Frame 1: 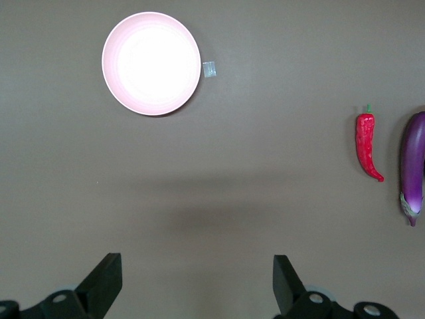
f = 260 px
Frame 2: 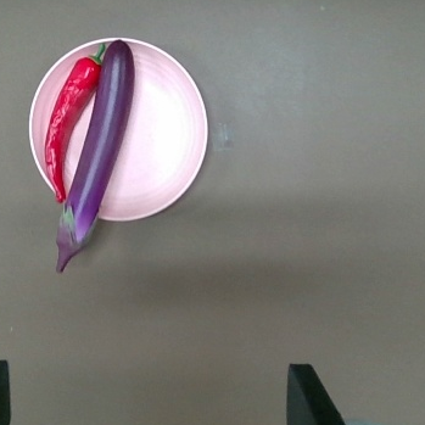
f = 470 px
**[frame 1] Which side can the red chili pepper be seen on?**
right

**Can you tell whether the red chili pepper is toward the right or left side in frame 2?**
left

